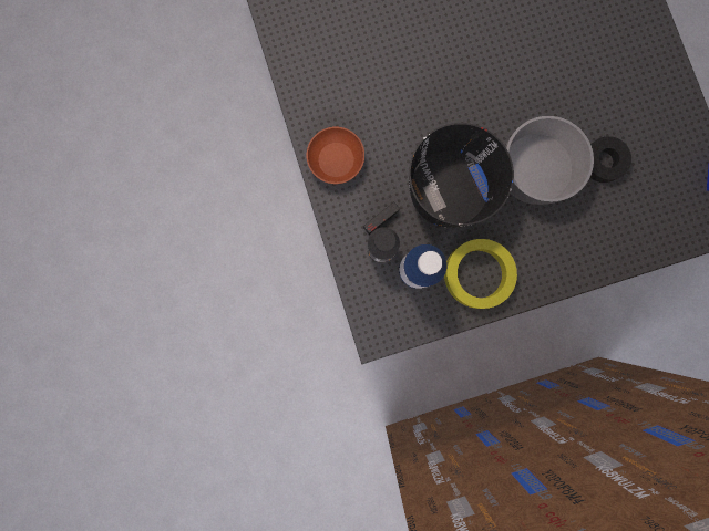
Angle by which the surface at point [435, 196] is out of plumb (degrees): 90°
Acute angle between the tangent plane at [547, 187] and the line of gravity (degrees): 90°
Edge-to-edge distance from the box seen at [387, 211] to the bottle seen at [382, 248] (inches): 0.2 inches
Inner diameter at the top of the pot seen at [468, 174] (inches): 5.7 inches
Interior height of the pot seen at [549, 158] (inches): 1.9 inches
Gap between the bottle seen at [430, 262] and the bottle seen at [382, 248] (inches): 0.5 inches
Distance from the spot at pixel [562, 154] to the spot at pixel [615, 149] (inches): 3.1 inches
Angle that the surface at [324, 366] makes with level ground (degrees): 0°
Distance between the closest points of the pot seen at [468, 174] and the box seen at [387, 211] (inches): 0.9 inches
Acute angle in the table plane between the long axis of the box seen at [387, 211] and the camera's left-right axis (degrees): 39°
